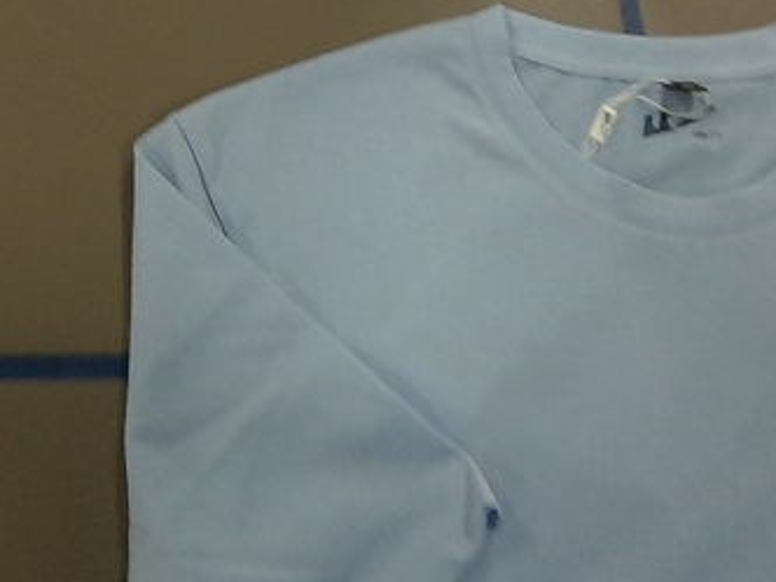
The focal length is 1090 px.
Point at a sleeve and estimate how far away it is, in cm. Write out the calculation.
Position in the image: (307, 520)
Opposite edges: (126, 424), (453, 444)
Size in pixels = √((453 − 126)² + (444 − 424)²) = 328 px
Actual size ≈ 12.8 cm
Depth = focal length × actual size / size in pixels = 1090 × 12.8 / 328 = 42.5 cm
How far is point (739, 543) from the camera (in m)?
0.428
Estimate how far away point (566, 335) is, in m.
0.454
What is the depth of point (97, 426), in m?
0.419
